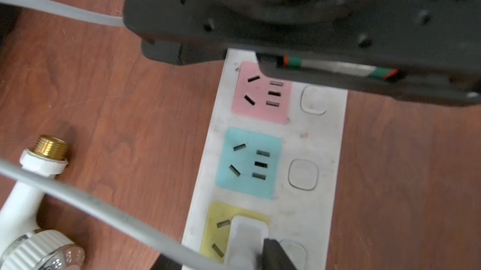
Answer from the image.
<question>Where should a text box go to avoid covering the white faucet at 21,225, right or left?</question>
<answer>Right</answer>
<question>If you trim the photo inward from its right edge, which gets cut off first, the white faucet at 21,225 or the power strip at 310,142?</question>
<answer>The power strip</answer>
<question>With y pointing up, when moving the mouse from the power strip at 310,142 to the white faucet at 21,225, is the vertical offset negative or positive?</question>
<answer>Negative</answer>
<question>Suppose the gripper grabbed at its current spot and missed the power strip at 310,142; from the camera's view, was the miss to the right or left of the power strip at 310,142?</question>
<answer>Left</answer>
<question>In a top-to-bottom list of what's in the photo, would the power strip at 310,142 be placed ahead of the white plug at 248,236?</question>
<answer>Yes</answer>
